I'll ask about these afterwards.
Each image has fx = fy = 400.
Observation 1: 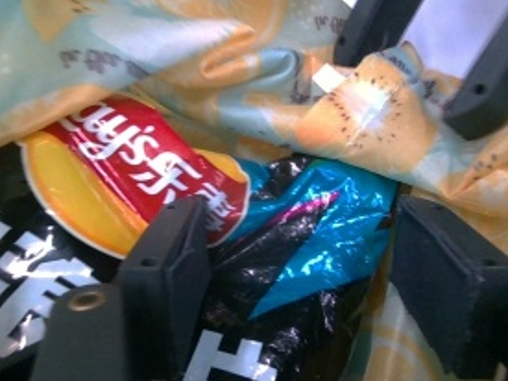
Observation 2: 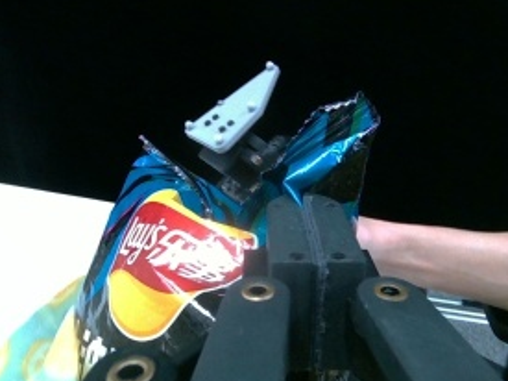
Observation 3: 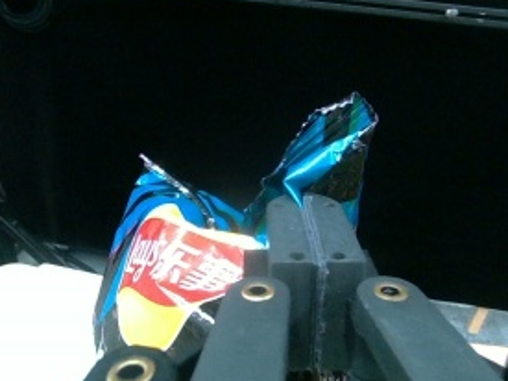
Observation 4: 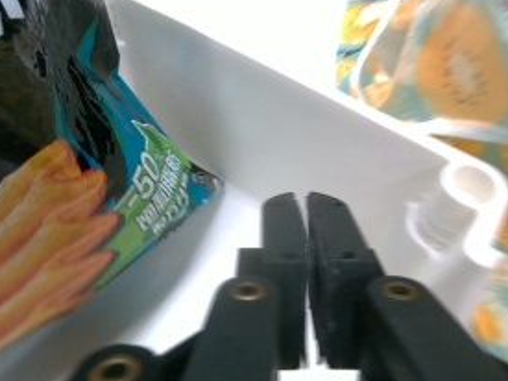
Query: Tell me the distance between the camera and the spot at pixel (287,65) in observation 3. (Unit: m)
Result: about 1.137 meters
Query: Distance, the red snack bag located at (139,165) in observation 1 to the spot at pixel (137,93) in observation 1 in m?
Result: about 0.035 meters
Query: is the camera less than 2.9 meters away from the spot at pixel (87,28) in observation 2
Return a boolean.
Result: true
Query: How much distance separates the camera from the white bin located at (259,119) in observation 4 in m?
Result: about 0.168 meters
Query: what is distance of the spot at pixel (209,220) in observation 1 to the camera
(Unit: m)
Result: about 0.100 meters
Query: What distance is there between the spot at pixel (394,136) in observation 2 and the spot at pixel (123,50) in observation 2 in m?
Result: about 0.853 meters
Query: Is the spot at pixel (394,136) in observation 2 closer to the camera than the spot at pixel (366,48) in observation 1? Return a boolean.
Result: false
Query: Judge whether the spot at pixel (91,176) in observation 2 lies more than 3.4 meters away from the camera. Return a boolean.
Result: false
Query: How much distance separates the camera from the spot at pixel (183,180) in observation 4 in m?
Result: about 0.167 meters
